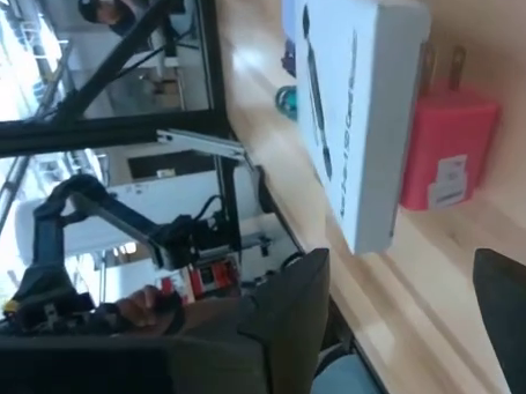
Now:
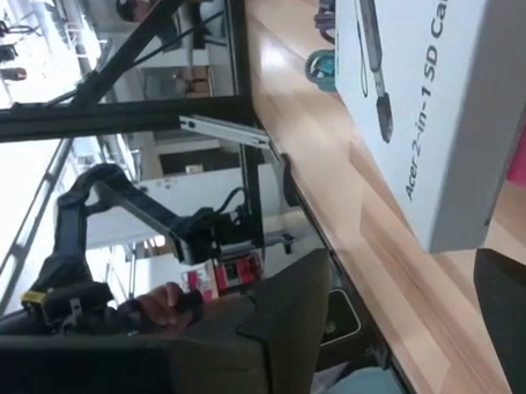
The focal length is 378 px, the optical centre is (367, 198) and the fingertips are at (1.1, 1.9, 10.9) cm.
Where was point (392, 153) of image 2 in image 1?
[332, 188]
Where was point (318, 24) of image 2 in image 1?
[284, 66]
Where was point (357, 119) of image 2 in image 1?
[313, 157]
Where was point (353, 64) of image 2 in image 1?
[308, 118]
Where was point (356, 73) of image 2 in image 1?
[310, 126]
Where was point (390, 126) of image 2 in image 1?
[330, 170]
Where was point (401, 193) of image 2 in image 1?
[338, 215]
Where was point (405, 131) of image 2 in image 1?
[337, 176]
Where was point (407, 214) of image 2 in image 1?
[342, 228]
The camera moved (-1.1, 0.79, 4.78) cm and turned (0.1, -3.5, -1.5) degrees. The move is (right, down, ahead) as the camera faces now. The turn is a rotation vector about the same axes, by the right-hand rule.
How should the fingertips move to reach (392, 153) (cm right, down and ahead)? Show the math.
Same point in image 1: (332, 188)
Lens distortion: small
Without the rotation = (332, 188) rotated by (-0.1, 3.5, 1.5) degrees = (355, 188)
Parallax in x = 355 - 392 = -37 px
Pixels from centre = 355 - 367 = -12 px
Depth = (focal length * move right - pixels from centre * move ahead) / parallax = (378 * (-1.1) - (-12) * 4.78) / (-37) = (-415.8 - (-57.36)) / (-37) = -358.44 / (-37) = 9.7 cm
Right of the camera = (x - centre x) * depth / focal length = (392 - 367) * 9.7 / 378 = 0.6 cm
Down from the camera = (y - centre y) * depth / focal length = (153 - 198) * 9.7 / 378 = -1.2 cm
Offset = (right, down, depth) - fingertips = (0.6, -1.2, 9.7) - (1.1, 1.9, 10.9) = (-0.5, -3.1, -1.2) cm
If I closed now, would that point be between the fingertips? no
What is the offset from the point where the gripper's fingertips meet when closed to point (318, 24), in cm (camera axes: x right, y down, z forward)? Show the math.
Same point in image 1: (284, 66)
Lens distortion: small
Without the rotation = (284, 66) rotated by (-0.1, 3.5, 1.5) degrees = (311, 66)
Parallax in y = 66 - 24 = 42 px
Pixels from centre = 66 - 198 = -132 px
Depth = (focal length * move down - pixels from centre * move ahead) / parallax = (378 * 0.79 - (-132) * 4.78) / 42 = (298.62 - (-630.96)) / 42 = 929.58 / 42 = 22.1 cm
Right of the camera = (x - centre x) * depth / focal length = (318 - 367) * 22.1 / 378 = -2.9 cm
Down from the camera = (y - centre y) * depth / focal length = (24 - 198) * 22.1 / 378 = -10.2 cm
Offset = (right, down, depth) - fingertips = (-2.9, -10.2, 22.1) - (1.1, 1.9, 10.9) = (-4.0, -12.1, 11.2) cm
If I closed now, would that point be between the fingertips? no
